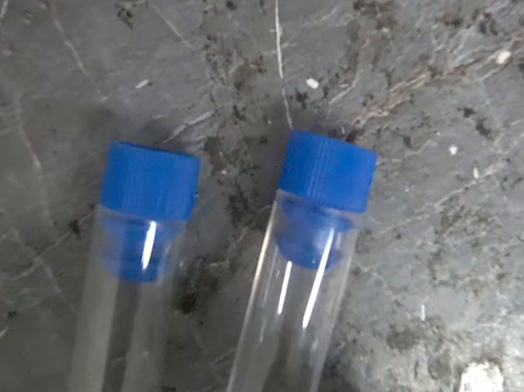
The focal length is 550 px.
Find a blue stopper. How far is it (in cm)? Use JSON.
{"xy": [330, 169], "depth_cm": 9.3}
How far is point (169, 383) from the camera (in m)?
0.101
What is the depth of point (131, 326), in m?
0.100
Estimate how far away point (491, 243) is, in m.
0.105
